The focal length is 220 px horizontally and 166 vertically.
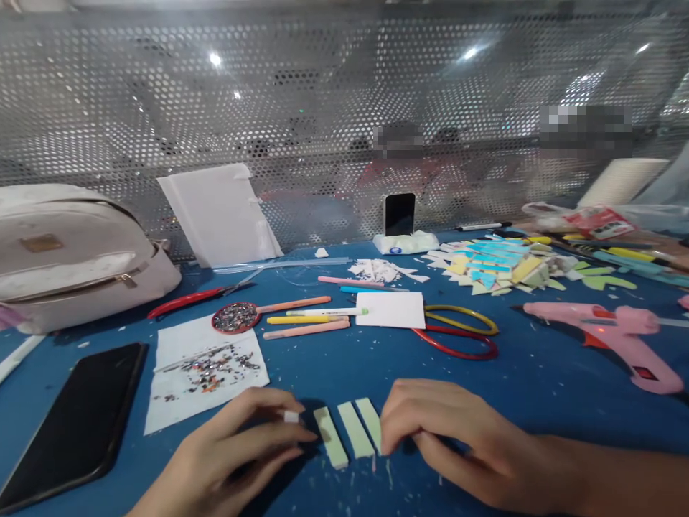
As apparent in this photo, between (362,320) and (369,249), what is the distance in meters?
0.261

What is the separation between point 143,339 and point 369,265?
413mm

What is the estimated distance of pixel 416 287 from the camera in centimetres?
42.2

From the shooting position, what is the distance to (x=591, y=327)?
292 millimetres

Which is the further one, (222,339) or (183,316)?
(183,316)

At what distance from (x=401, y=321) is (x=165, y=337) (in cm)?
34.5

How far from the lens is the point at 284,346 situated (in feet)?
0.975

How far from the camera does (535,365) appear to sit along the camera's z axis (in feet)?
0.963

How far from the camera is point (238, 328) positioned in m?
0.319

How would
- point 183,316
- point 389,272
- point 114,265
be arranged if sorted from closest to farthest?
point 114,265 < point 183,316 < point 389,272

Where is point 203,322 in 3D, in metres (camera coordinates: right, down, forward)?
(-0.219, 0.133, 0.324)

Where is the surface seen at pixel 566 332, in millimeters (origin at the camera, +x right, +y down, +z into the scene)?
(290, 129, 340)

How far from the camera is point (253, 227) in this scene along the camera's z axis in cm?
45.4

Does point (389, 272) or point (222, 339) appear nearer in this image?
point (222, 339)

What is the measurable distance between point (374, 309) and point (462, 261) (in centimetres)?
22.9

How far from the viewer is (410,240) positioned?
1.758ft

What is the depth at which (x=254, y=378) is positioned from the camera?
0.841ft

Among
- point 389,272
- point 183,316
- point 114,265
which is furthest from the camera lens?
point 389,272

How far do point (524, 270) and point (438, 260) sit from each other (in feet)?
0.440

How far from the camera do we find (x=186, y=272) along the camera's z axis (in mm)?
459

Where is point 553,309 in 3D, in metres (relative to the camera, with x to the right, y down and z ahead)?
(0.256, 0.083, 0.316)

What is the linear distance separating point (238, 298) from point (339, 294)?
0.180 m
